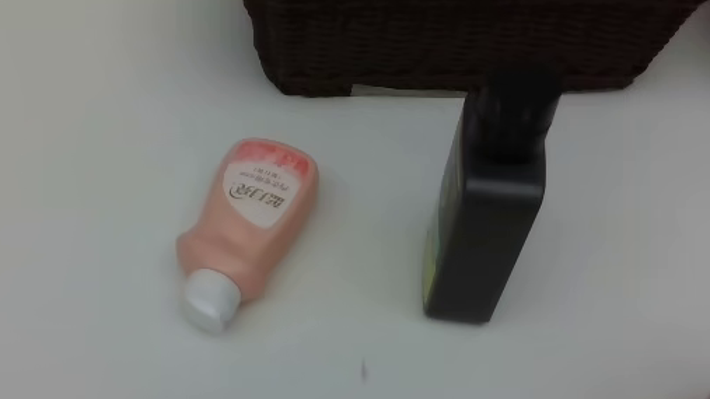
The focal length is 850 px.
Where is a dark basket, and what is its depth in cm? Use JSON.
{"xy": [378, 13], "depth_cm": 46.7}
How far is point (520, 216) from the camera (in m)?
0.354
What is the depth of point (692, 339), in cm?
43.4
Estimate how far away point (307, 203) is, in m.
0.452
